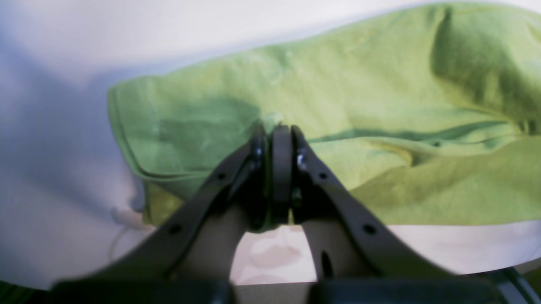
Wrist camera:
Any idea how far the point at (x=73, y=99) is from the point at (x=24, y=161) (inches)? 3.3 in
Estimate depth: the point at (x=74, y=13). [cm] 15.5 cm
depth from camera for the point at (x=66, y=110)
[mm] 181 mm
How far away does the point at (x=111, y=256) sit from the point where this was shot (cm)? 23.1 cm
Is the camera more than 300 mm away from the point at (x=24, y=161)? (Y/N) N
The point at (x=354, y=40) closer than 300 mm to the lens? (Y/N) Y
